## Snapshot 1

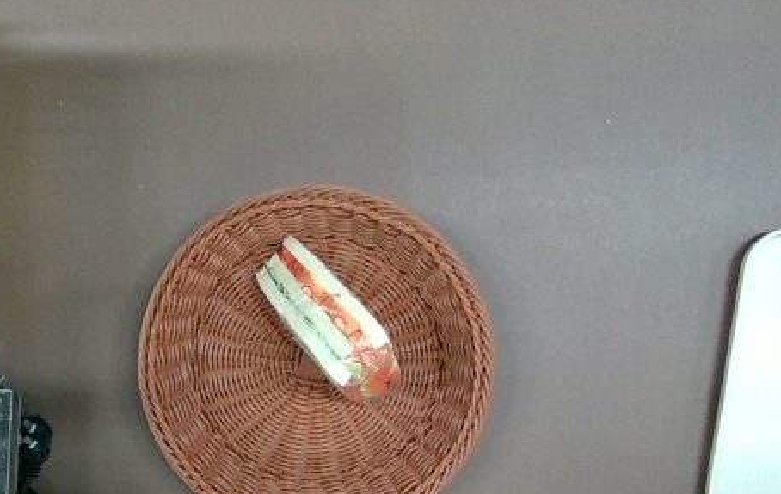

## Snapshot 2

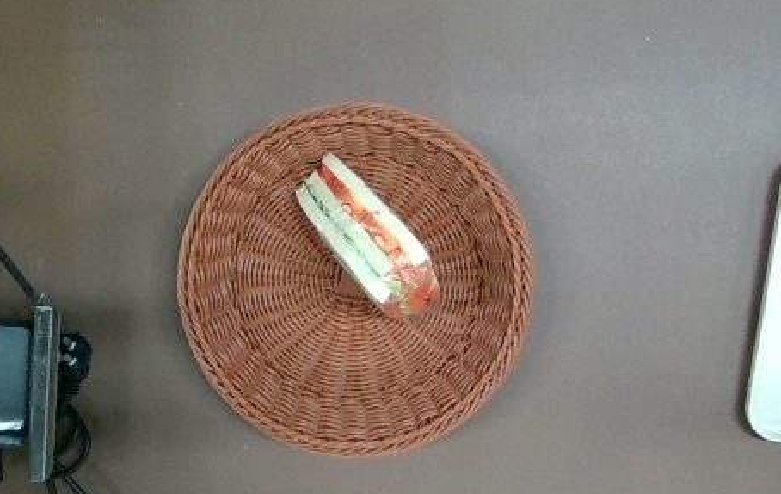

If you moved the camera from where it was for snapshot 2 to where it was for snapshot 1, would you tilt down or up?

up

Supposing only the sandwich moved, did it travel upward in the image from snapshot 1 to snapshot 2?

yes

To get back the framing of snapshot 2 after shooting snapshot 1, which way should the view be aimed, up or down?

down

